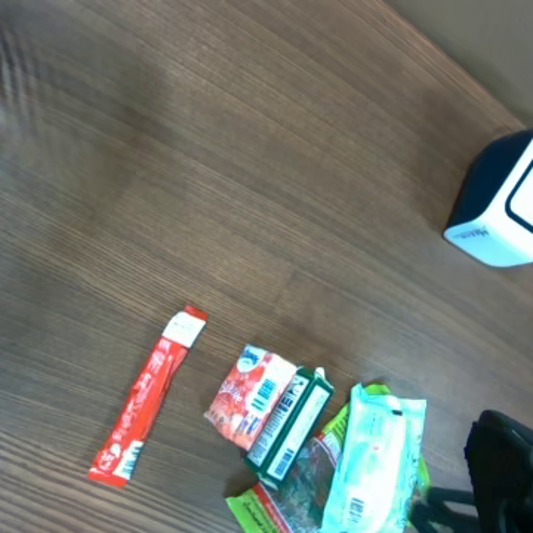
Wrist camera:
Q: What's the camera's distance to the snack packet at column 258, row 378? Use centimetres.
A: 37.1 centimetres.
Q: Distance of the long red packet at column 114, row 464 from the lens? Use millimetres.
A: 373 millimetres.
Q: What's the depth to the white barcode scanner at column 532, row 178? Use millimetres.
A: 435 millimetres.
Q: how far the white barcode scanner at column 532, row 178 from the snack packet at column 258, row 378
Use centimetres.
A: 31.0 centimetres.
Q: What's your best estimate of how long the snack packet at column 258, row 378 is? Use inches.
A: 2.8 inches.
